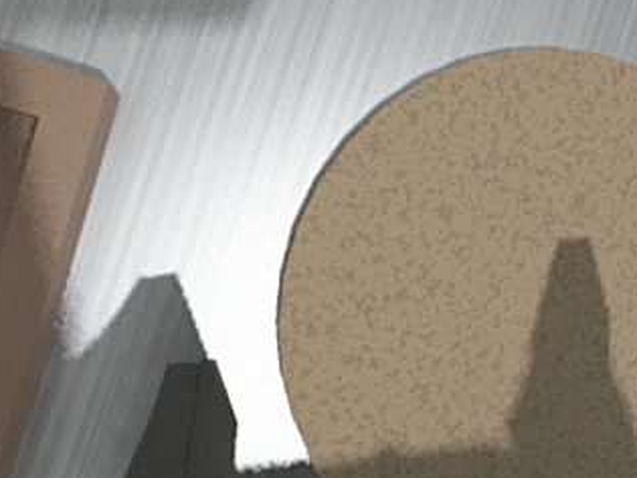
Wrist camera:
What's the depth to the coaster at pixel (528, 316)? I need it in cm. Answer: Depth: 15.0 centimetres.
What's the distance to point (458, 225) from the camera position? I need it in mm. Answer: I'd say 148 millimetres.
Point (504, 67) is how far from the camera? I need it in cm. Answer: 14.7 centimetres from the camera.
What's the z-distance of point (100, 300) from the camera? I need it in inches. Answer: Maybe 5.7 inches.
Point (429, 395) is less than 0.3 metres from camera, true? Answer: Yep.
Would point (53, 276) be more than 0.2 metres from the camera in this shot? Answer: Nope.
